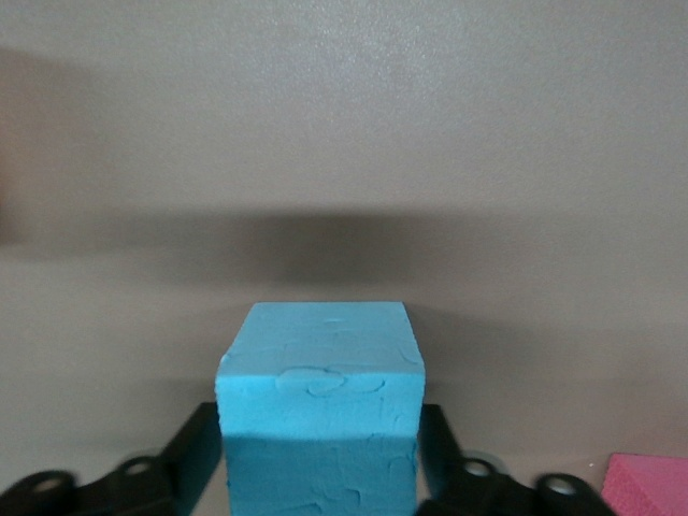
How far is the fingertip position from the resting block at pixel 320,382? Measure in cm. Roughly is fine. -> Approximately 6 centimetres
